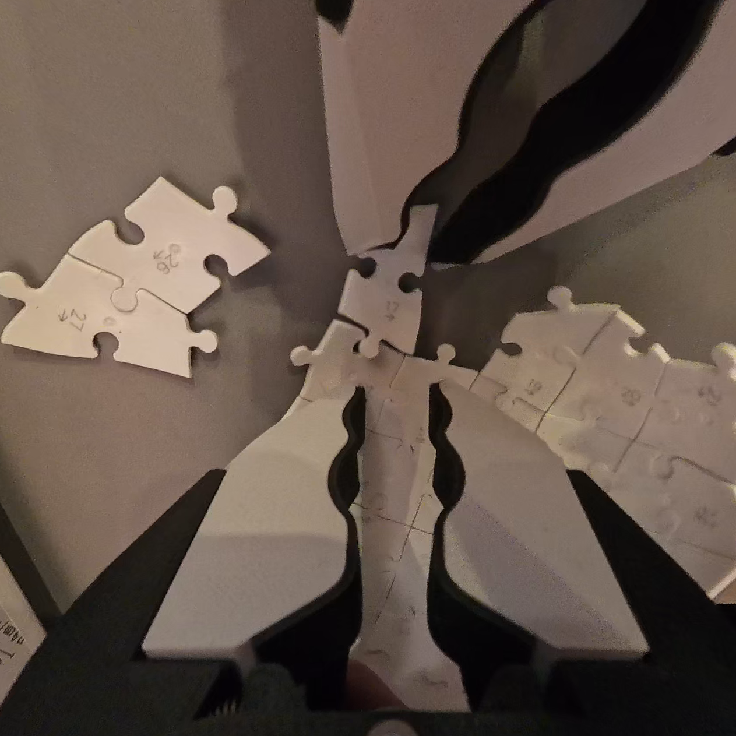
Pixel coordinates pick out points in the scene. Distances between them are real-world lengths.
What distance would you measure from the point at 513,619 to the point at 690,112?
3.18 inches

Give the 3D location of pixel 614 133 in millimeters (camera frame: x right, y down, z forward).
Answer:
(40, -36, 78)

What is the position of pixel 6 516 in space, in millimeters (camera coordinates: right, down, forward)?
(-101, 43, 134)

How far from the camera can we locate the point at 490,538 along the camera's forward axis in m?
0.074

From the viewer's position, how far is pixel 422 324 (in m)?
0.145

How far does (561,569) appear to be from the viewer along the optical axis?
0.068 meters

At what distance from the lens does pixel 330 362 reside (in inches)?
5.44

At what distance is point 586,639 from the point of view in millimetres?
57

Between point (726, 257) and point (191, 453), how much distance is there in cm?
19.2

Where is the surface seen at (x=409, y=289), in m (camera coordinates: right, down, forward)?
(0.013, -0.021, 0.139)

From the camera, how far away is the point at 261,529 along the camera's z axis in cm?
7.8

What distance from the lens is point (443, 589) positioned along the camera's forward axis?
6.6 centimetres

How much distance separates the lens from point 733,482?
97 millimetres

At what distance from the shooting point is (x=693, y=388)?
0.101 meters

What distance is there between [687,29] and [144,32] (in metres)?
0.098
